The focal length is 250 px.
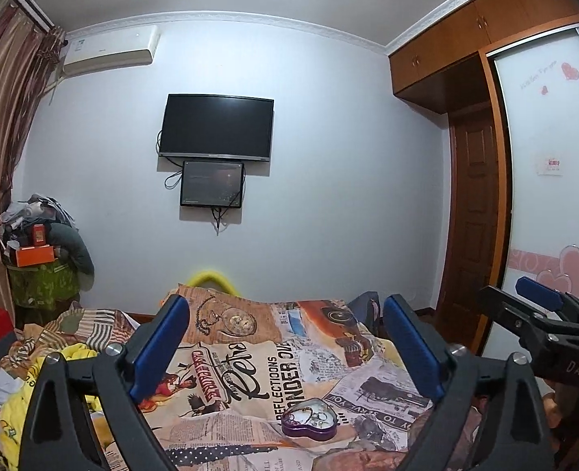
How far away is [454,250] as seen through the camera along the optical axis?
6.320ft

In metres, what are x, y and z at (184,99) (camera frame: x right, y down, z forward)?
(-0.683, -0.885, 1.354)

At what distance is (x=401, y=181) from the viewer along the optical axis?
1911 mm

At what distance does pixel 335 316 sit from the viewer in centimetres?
99.5

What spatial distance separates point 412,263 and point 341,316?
4.491 feet

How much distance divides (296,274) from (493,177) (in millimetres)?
1788

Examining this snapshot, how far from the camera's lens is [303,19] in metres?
1.462

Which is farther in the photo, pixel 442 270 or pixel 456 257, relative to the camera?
pixel 442 270

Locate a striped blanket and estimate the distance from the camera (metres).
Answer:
(83, 324), 0.798 metres

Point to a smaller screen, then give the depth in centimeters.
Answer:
(212, 186), 147.2 centimeters

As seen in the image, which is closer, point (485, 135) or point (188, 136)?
point (188, 136)

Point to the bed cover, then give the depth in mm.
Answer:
[245,373], 522 mm

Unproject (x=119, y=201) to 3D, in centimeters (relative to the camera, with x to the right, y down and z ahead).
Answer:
(-113.7, -21.9, 138.6)

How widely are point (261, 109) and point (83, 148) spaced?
133.6 cm

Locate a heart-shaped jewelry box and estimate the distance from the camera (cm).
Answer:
(309,419), 36.3 cm

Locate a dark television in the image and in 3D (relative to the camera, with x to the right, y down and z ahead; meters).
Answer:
[218,127], at (-0.452, -0.684, 1.437)

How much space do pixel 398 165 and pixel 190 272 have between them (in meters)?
1.801

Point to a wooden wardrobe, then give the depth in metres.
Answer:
(469,68), 1.049 metres

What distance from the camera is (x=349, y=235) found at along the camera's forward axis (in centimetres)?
183.4

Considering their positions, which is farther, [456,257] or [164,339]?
[456,257]

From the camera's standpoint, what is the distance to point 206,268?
1595mm

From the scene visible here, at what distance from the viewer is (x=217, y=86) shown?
146.1 cm

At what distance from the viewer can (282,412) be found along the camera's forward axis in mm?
413
